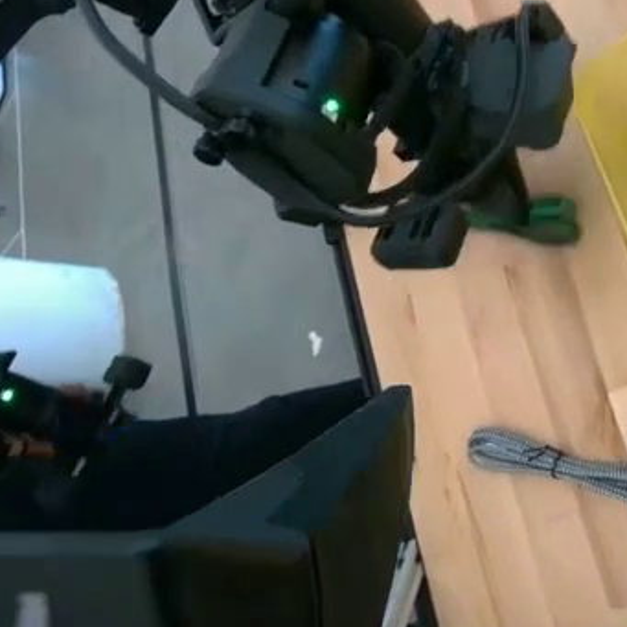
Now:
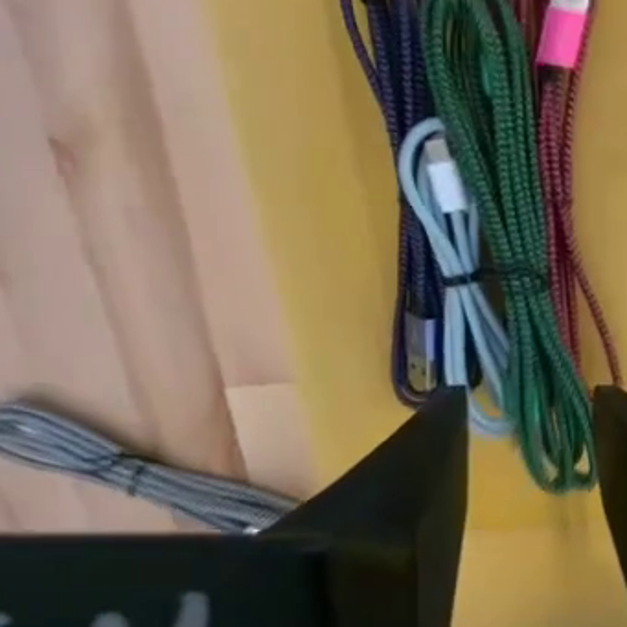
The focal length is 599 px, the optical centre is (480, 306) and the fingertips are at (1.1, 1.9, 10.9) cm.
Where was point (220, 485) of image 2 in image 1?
[609, 465]
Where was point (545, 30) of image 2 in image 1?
out of view
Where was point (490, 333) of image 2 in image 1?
out of view
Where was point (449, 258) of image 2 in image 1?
out of view
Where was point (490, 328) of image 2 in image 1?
out of view
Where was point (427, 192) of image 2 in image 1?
out of view
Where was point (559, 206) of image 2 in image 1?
out of view
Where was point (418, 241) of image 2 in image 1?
out of view
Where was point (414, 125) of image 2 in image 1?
out of view
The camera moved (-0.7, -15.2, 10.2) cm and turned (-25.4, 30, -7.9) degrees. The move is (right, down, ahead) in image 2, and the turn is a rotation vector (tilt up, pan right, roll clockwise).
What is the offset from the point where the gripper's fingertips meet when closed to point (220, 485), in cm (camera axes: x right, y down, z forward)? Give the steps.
In image 1: (609, 465)
Lens distortion: small
Corrected for the turn = (609, 465) rotated by (25.4, -30, 7.9) degrees = (279, 183)
Shift in y = 183 - 485 = -302 px
Pixels from centre = 183 - 306 = -123 px
Depth = (focal length * move down - pixels from centre * move ahead) / shift = (599 * (-15.2) - (-123) * 10.2) / (-302) = (-9104.8 - (-1254.6)) / (-302) = -7850.2 / (-302) = 26.0 cm
Right of the camera = (x - centre x) * depth / focal length = (220 - 480) * 26.0 / 599 = -11.3 cm
Down from the camera = (y - centre y) * depth / focal length = (485 - 306) * 26.0 / 599 = 7.8 cm
From the fingertips = (right, down, depth) - fingertips = (-11.3, 7.8, 26.0) - (1.1, 1.9, 10.9) = (-12.4, 5.9, 15.1) cm
If I closed now, would that point be between the fingertips? no
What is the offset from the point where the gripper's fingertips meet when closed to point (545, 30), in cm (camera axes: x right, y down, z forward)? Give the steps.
In image 1: out of view, so can't triangulate
Estimated depth: about 18.2 cm
Right of the camera = (x - centre x) * depth / focal length = (545 - 480) * 18.2 / 599 = 2.0 cm
Down from the camera = (y - centre y) * depth / focal length = (30 - 306) * 18.2 / 599 = -8.4 cm
From the fingertips = (right, down, depth) - fingertips = (2.0, -8.4, 18.2) - (1.1, 1.9, 10.9) = (0.9, -10.3, 7.3) cm
If I closed now, would that point be between the fingertips? no
